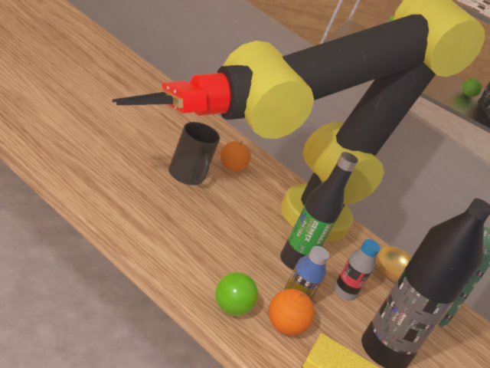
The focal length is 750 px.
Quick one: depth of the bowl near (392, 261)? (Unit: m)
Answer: 1.42 m.
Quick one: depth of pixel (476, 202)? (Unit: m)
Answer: 1.06 m.
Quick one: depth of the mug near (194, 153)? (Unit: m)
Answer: 1.36 m.
